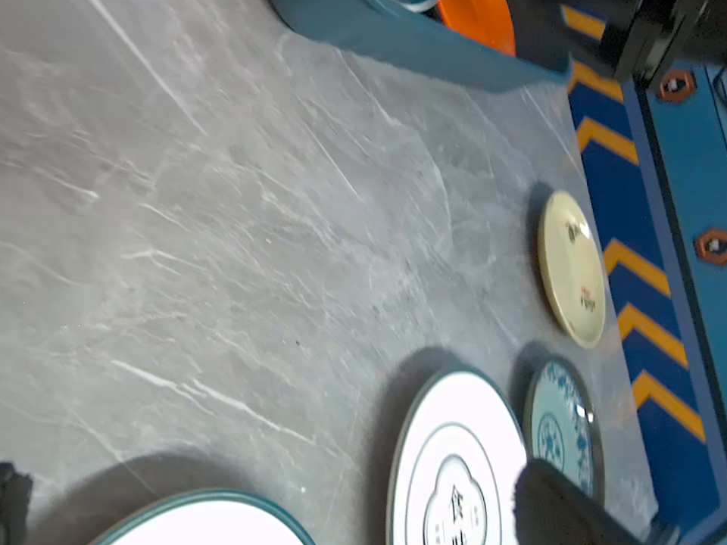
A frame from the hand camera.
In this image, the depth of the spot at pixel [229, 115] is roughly 26 cm.
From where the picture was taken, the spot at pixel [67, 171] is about 19 cm away.
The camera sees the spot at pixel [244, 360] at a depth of 26 cm.
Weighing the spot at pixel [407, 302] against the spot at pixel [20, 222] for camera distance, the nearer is the spot at pixel [20, 222].
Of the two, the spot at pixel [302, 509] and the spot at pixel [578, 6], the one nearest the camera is the spot at pixel [302, 509].
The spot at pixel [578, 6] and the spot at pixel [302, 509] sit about 32 cm from each other.
